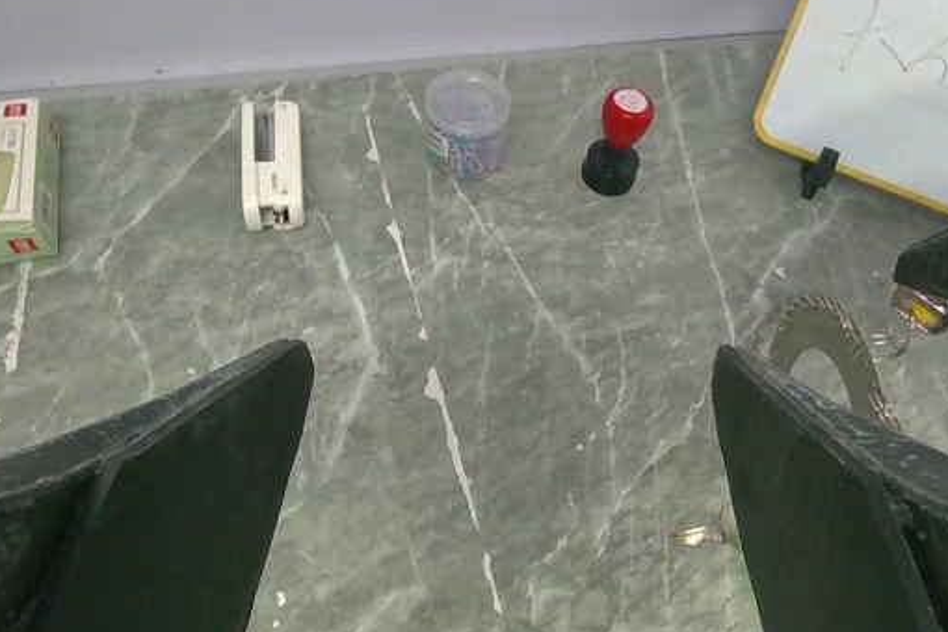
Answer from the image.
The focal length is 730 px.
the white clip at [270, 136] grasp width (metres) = 0.04
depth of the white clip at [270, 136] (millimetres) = 498
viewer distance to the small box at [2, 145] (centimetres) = 44
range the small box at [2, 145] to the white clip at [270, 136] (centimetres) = 16
